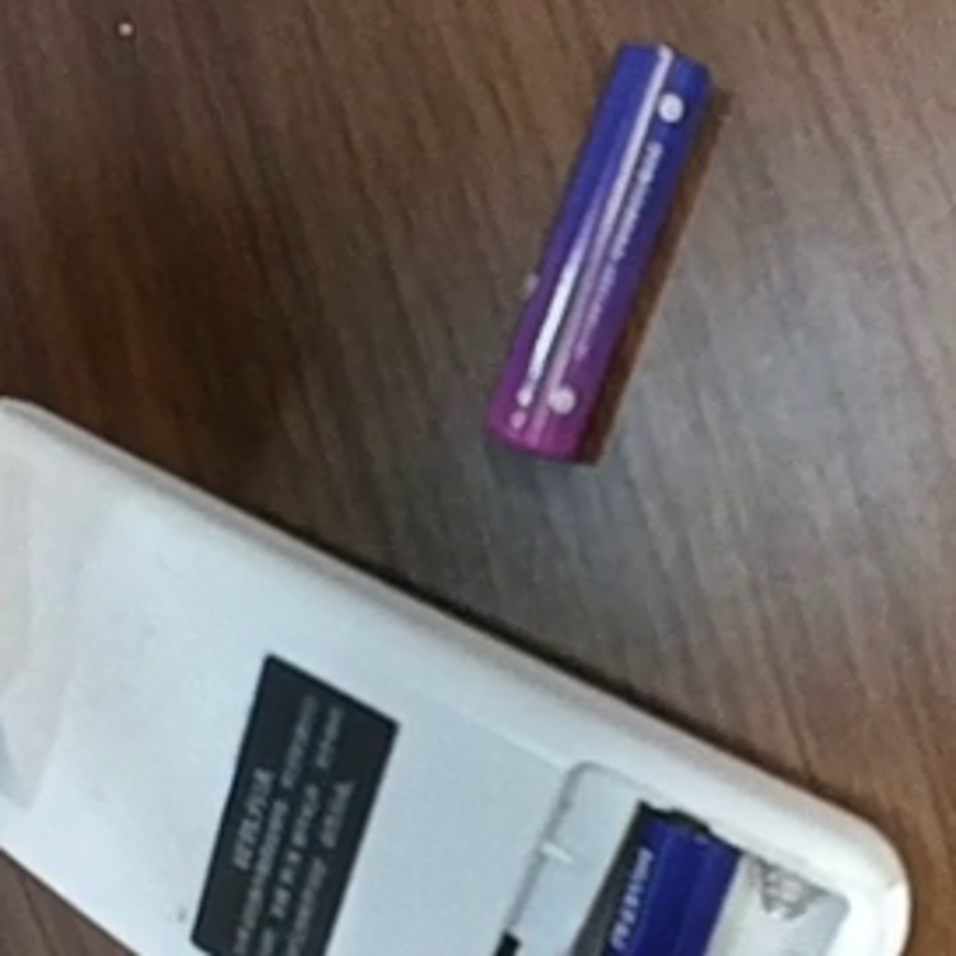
Operator: Guess the length of the purple battery at (614, 204). I need it in millimetres.
Robot: I'd guess 42 millimeters.
Operator: What distance separates the dark label at (313, 754) from the camera (millimetres)?
Robot: The depth is 117 millimeters.
Operator: Estimate the real-world distance between the purple battery at (614, 204) and the dark label at (313, 754). I need it in millimetres.
Robot: roughly 62 millimeters
Operator: Looking at this photo, what's the depth of the purple battery at (614, 204) (millimetres)?
Robot: 111 millimeters.
